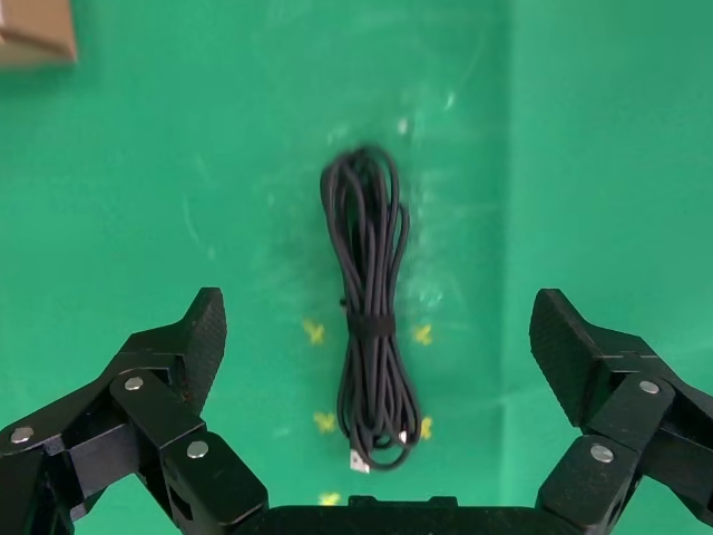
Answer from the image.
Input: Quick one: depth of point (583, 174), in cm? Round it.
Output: 25
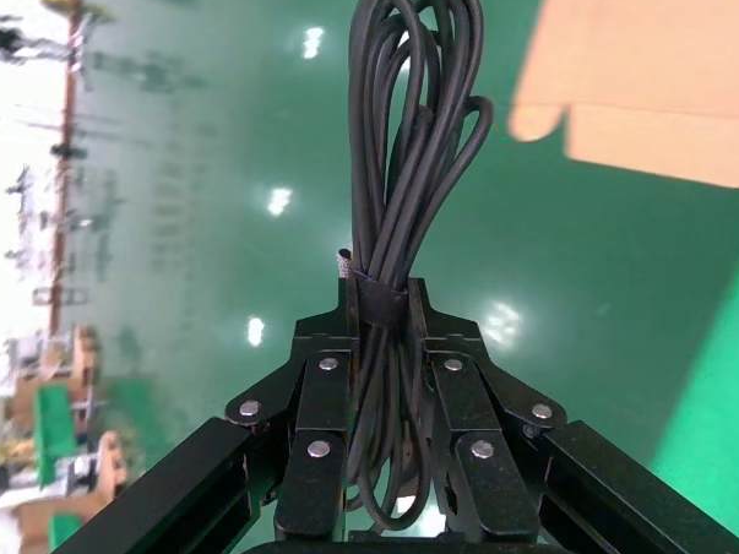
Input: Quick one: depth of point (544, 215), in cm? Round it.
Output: 50
